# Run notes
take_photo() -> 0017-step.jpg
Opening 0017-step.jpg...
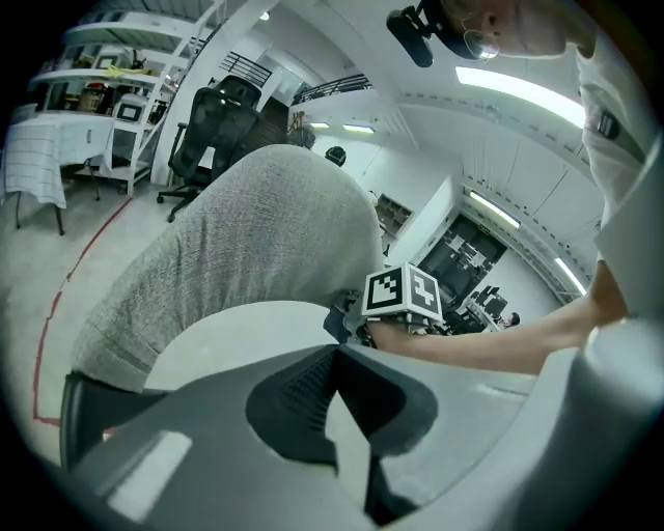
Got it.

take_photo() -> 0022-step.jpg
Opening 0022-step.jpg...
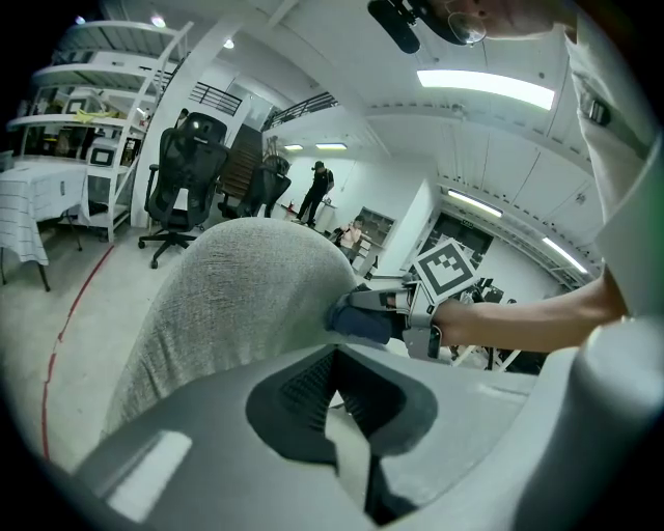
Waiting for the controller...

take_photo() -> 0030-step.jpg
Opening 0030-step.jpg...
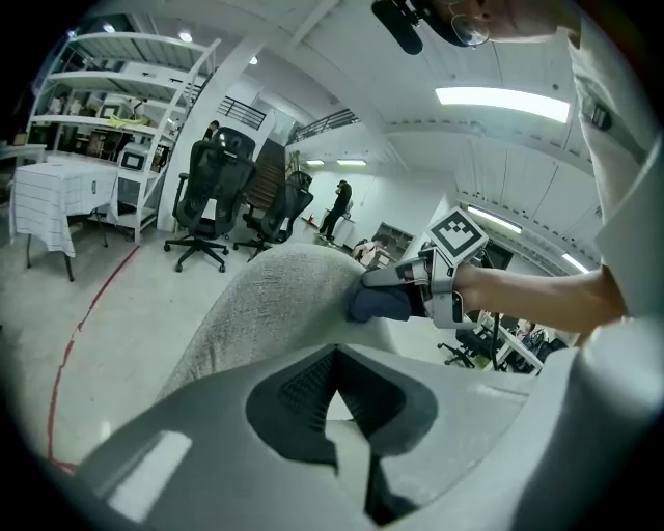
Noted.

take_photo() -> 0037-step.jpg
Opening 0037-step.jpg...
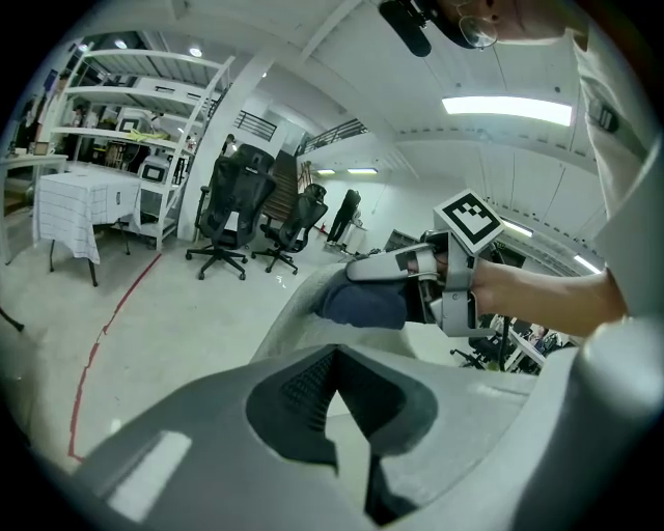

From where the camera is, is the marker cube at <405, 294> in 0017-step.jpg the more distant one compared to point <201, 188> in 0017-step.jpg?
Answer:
nope
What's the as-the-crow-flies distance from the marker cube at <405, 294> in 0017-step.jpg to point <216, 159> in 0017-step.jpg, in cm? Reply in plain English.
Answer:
Just about 144.4 cm.
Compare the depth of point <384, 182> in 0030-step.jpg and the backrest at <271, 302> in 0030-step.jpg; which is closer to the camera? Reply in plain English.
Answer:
the backrest at <271, 302> in 0030-step.jpg
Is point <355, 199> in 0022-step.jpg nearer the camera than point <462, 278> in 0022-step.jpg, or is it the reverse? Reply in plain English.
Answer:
The nearer one is point <462, 278> in 0022-step.jpg.
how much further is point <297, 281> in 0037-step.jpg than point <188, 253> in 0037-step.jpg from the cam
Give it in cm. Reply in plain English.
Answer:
Point <297, 281> in 0037-step.jpg is farther by 68.7 cm.
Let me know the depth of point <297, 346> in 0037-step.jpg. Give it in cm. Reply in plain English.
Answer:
23.2 cm from the camera.
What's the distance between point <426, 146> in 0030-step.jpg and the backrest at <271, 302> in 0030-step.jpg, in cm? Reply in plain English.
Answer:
That's roughly 342.0 cm.
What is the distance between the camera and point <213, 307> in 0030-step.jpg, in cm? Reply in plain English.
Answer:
The camera is 14.8 cm from point <213, 307> in 0030-step.jpg.
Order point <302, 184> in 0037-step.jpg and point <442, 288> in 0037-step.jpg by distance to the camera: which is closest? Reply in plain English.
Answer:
Point <442, 288> in 0037-step.jpg.
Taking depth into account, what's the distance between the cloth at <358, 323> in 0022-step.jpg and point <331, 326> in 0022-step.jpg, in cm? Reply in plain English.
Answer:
Somewhere around 6.1 cm.
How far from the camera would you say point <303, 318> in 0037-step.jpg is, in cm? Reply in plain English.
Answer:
The camera is 22.5 cm from point <303, 318> in 0037-step.jpg.
